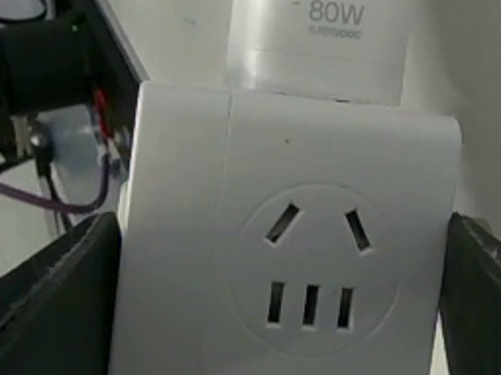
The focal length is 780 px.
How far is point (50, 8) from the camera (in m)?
0.584
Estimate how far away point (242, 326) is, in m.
0.130
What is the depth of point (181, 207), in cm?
12.8
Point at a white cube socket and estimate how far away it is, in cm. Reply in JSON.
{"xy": [285, 216], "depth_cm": 12.9}
